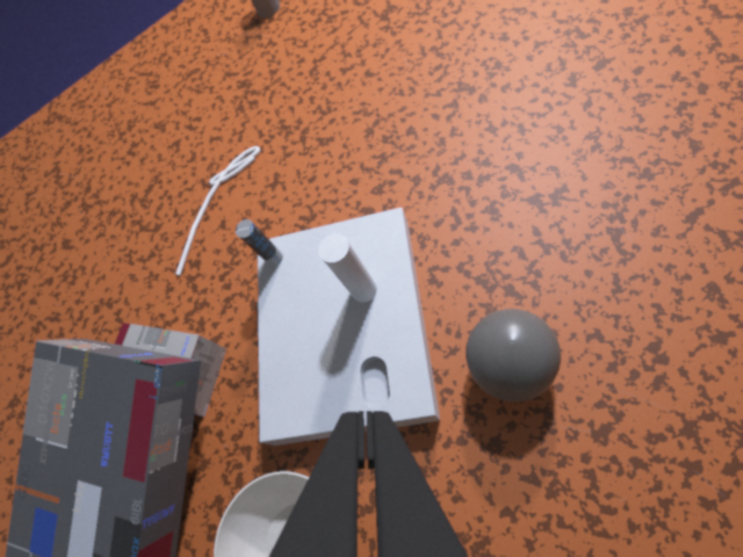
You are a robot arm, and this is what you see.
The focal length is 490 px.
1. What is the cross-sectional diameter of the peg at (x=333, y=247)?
1.9 centimetres
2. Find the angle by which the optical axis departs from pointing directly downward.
28 deg
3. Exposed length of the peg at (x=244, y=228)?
5.0 centimetres
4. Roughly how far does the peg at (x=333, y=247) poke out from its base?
7.0 centimetres
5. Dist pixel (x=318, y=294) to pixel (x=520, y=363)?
15.7 centimetres
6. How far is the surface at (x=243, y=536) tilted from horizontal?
58 deg
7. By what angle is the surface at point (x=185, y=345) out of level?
0 deg
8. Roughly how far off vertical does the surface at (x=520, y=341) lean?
81 deg
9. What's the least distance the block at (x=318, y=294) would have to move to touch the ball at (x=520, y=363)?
2.6 centimetres
